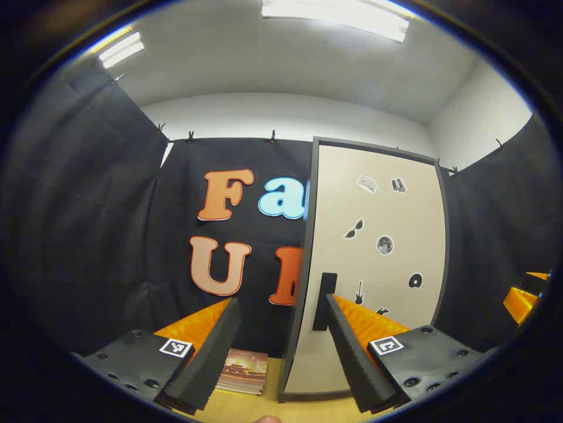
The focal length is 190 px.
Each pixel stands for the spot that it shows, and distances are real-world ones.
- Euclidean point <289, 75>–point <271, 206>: 187.8 centimetres
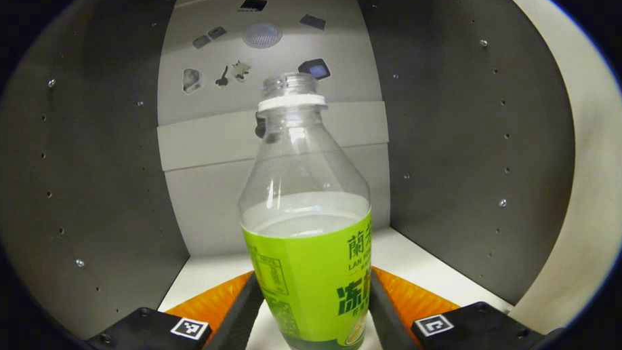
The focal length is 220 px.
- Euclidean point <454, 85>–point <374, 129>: 15.1 centimetres
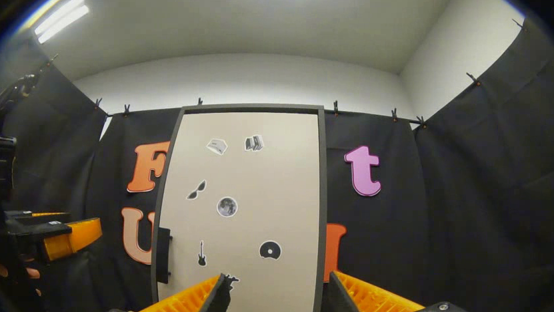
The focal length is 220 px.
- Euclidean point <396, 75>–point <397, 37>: 64.3 centimetres
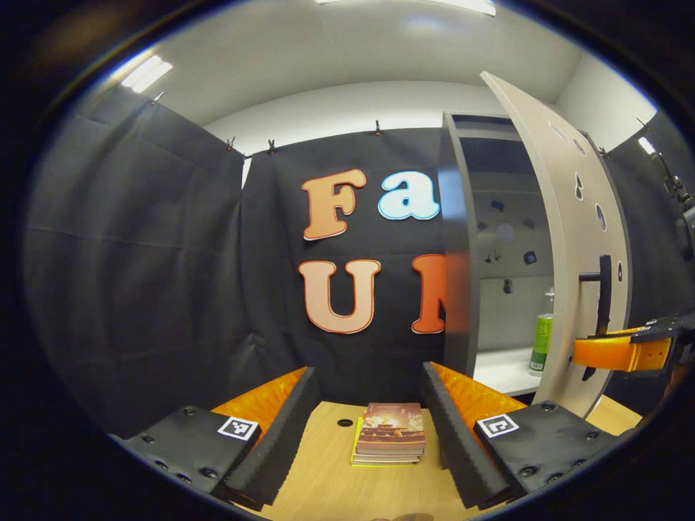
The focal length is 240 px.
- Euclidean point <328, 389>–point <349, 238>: 72.6 centimetres
